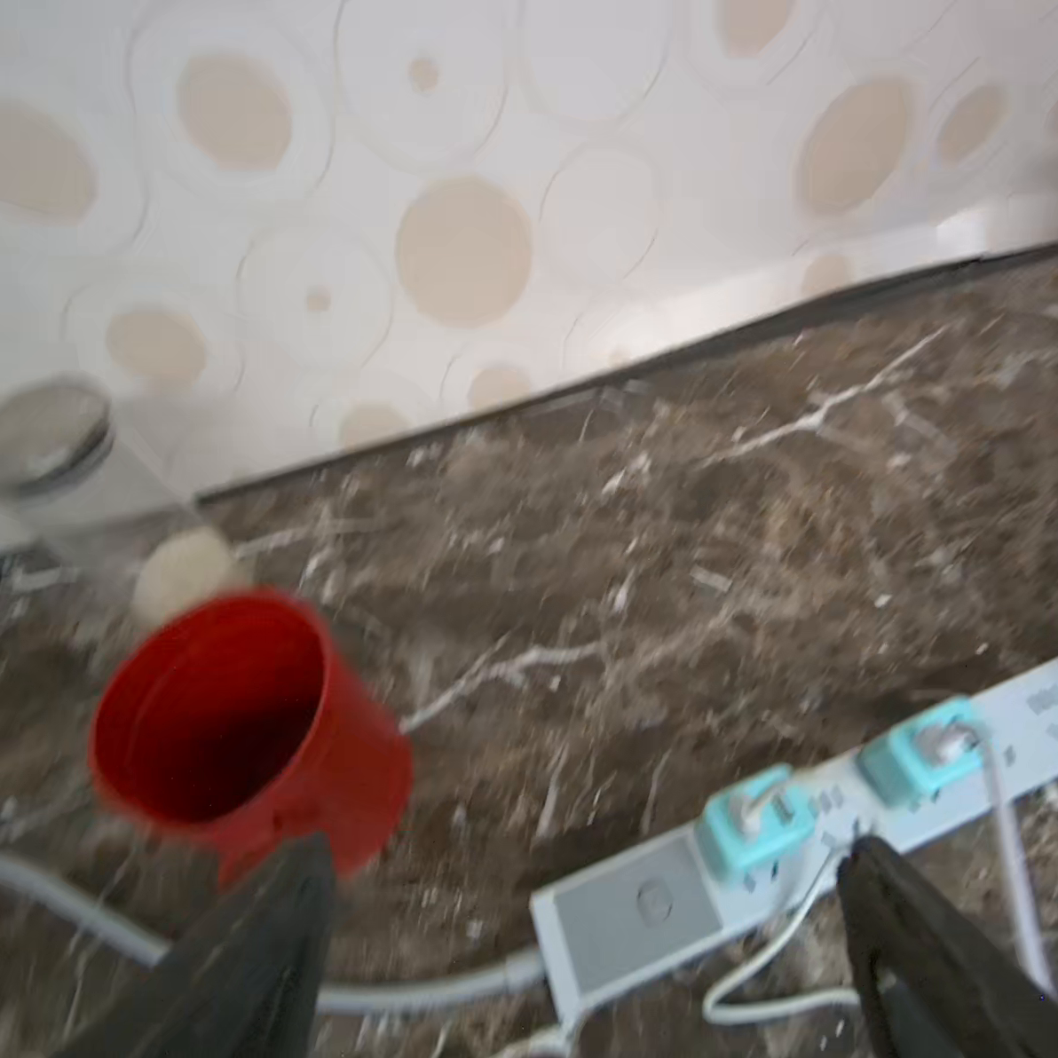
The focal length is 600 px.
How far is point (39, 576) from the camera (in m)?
0.429
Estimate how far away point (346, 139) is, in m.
0.373
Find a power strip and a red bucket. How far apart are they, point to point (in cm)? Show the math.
Power strip: at (643, 911), depth ≈ 25.7 cm
Red bucket: at (247, 748), depth ≈ 31.0 cm
Difference in the image plane ≈ 20.6 cm
Depth difference = 31.0 − 25.7 = 5.3 cm
Straight-line distance = √(difference in the image plane² + depth difference²) = √(20.6² + 5.3²) = 21.3 cm
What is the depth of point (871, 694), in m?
0.336
